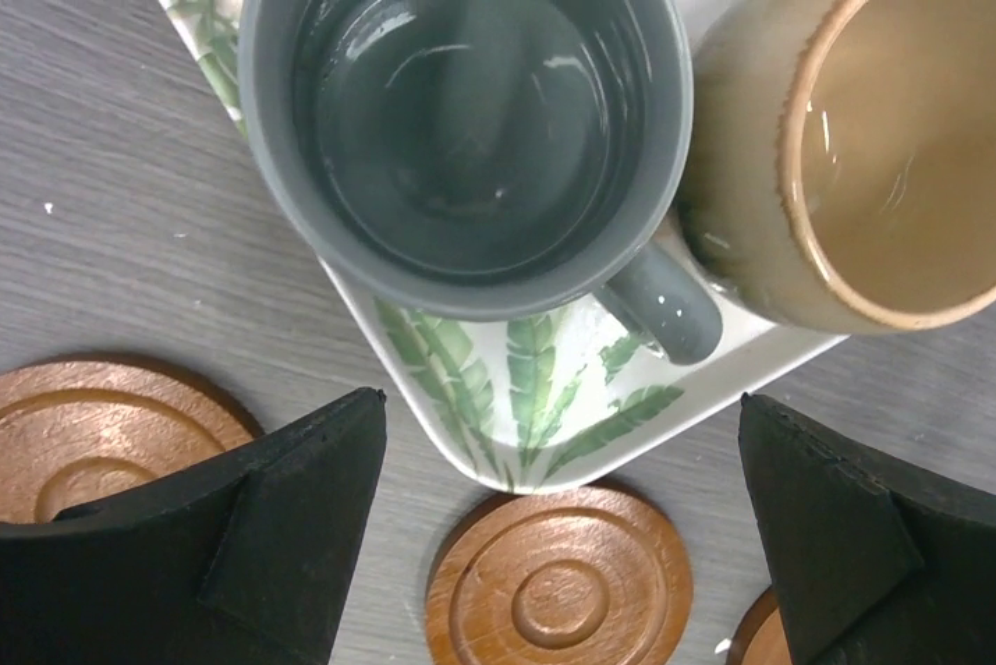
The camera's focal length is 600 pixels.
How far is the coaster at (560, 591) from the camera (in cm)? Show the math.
True size ≈ 10.5 cm
Edge pixels: (432, 578), (691, 578)
Apparent size = 691 − 432 = 259 px
Distance from the camera = focal length × true size ÷ apparent size = 600 × 10.5 ÷ 259 = 24.3 cm
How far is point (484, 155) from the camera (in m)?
0.150
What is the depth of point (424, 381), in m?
0.208
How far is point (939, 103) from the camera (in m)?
0.166
